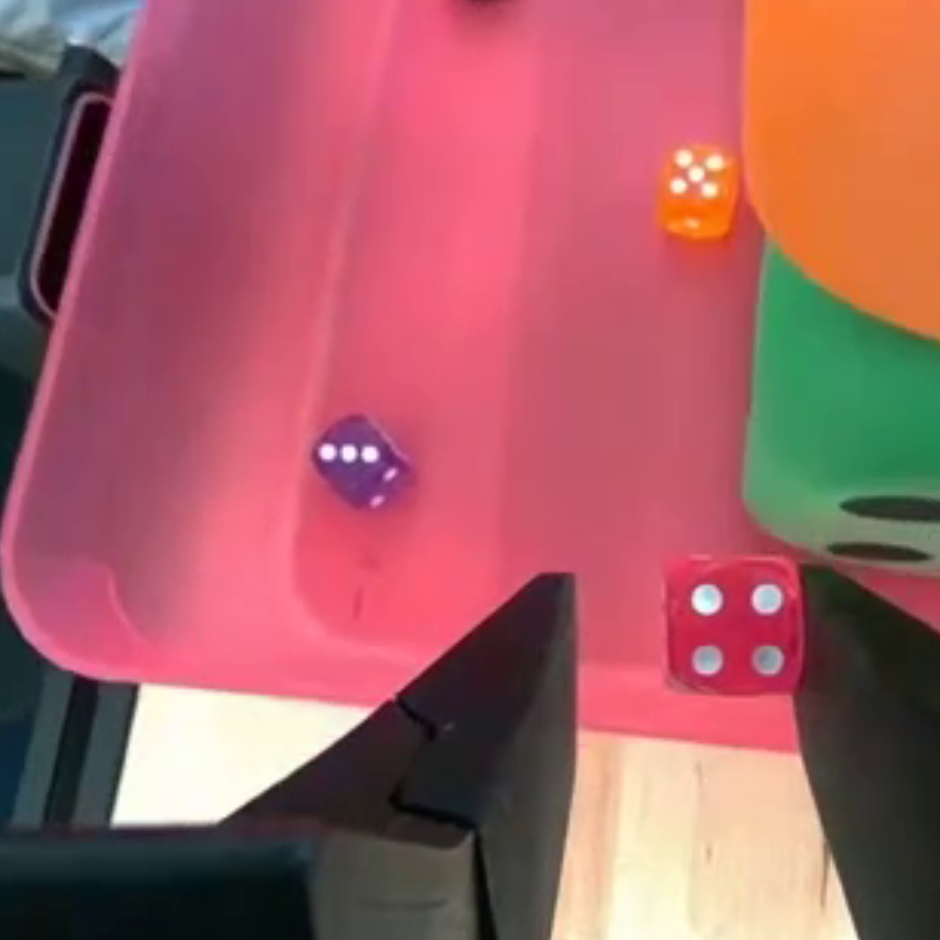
### Width across the tiny purple die at column 356, row 460, please. (in m) Leave out the unit.
0.017

### Please compare the tiny purple die at column 356, row 460 and the small red die at column 730, row 595 and say which is nearer to the camera.
small red die

### I want to know how far the orange die at column 705, row 172 is from the camera. (in m) Leave out the unit.
0.195

